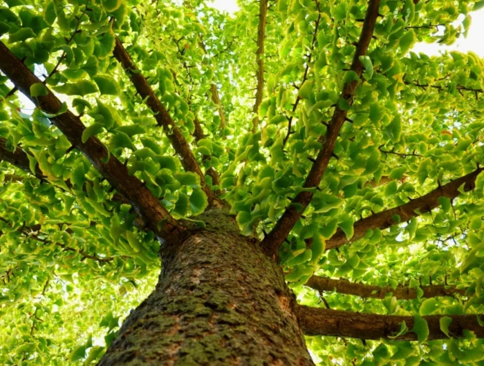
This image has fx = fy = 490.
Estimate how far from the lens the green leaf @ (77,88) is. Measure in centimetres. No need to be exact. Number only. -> 79
